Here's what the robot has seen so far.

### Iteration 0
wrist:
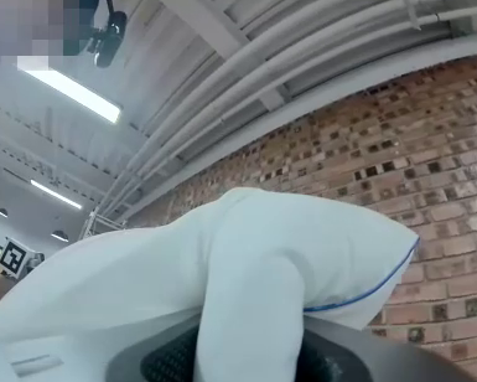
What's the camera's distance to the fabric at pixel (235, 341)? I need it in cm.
It's about 5.9 cm away.
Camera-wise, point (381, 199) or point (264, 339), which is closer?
Point (264, 339) is closest.

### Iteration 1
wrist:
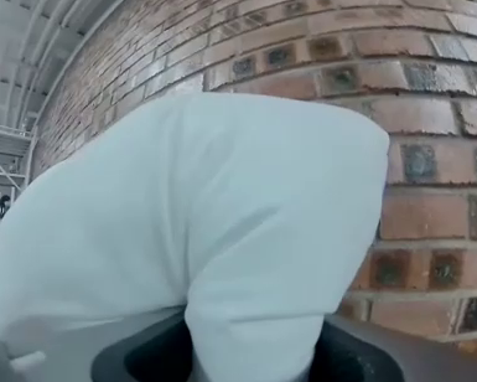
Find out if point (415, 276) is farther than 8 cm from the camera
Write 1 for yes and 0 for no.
1
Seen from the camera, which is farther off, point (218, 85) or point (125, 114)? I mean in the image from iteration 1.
The more distant is point (125, 114).
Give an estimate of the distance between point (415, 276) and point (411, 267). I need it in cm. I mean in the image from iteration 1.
My estimate is 1.2 cm.
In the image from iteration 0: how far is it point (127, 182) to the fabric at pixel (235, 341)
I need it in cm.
Around 304.9 cm.
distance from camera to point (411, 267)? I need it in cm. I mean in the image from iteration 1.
The depth is 14.9 cm.
